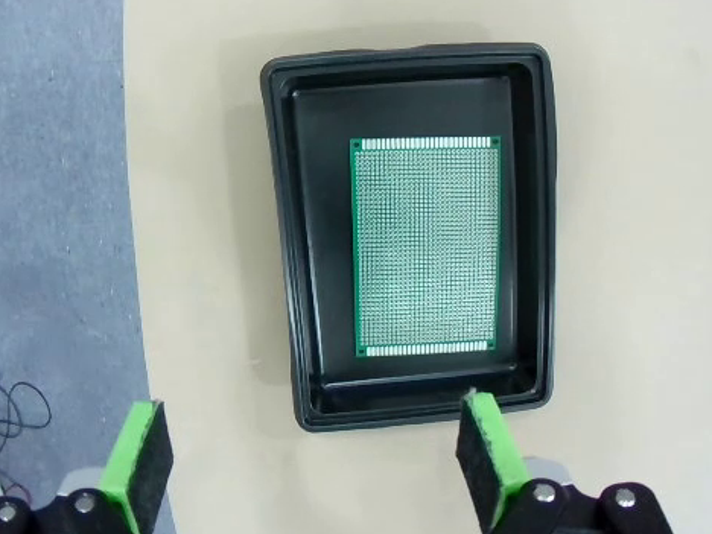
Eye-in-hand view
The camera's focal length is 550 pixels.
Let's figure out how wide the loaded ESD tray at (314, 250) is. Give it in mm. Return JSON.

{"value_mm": 134}

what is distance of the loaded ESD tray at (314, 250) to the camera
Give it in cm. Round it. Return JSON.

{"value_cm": 29}

